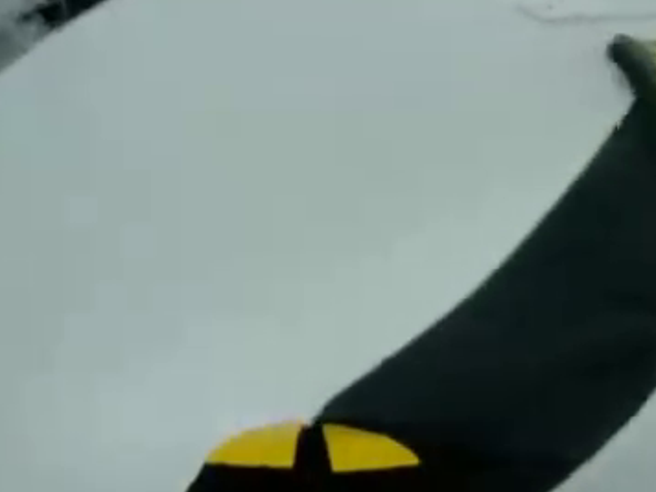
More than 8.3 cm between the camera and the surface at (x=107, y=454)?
yep
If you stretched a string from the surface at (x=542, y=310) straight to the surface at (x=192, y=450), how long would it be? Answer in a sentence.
A straight line from the surface at (x=542, y=310) to the surface at (x=192, y=450) would be 15.9 cm long.
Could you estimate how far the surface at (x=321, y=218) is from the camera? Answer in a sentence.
The depth of the surface at (x=321, y=218) is 19.5 cm.
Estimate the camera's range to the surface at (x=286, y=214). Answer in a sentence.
The surface at (x=286, y=214) appears at a camera distance of 20.0 cm.
